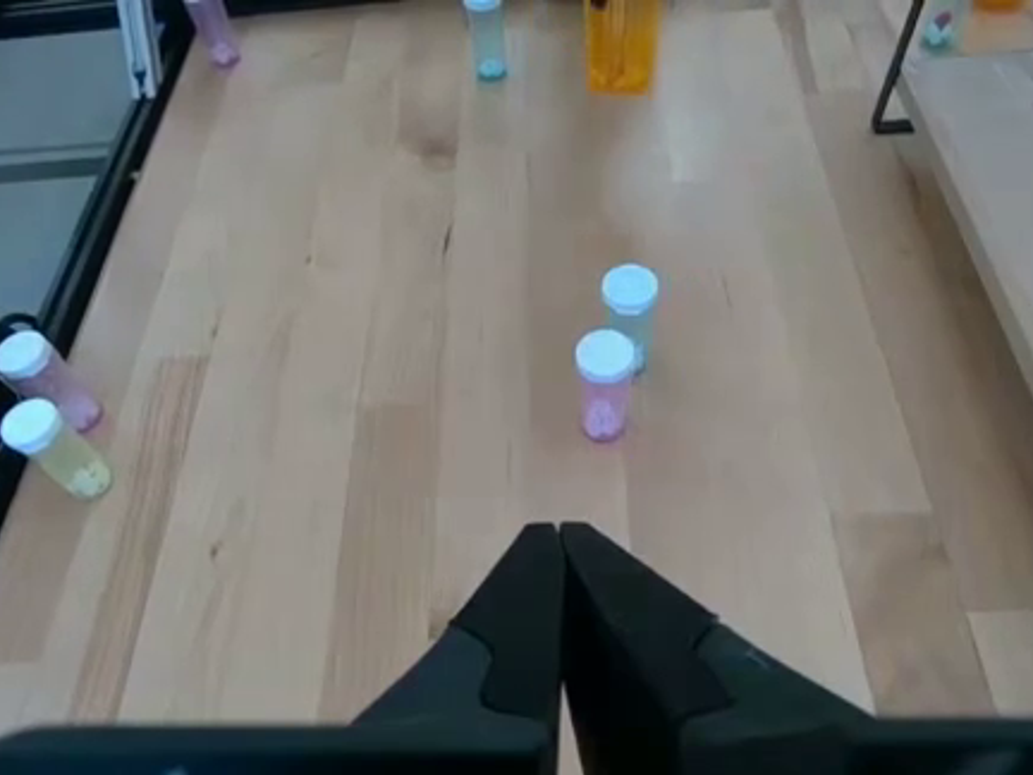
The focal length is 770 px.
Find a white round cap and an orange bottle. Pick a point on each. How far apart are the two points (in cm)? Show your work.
White round cap: at (34, 422), depth ≈ 36.7 cm
Orange bottle: at (630, 46), depth ≈ 51.9 cm
Offset across the image ≈ 40.3 cm
Depth offset = 51.9 − 36.7 = 15.2 cm
Total distance = √(offset across the image² + depth offset²) = √(40.3² + 15.2²) = 43.1 cm
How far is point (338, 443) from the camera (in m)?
0.414
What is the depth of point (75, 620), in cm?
37.5
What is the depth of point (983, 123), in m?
0.430
